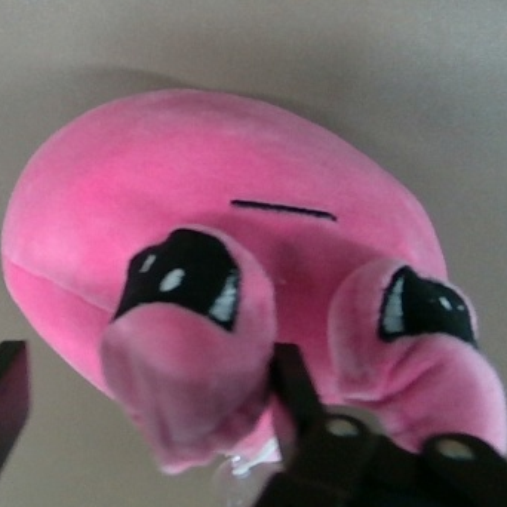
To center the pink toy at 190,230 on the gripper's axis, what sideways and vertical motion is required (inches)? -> right 0.5 inches, up 1.8 inches
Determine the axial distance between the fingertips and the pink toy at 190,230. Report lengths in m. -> around 0.005 metres
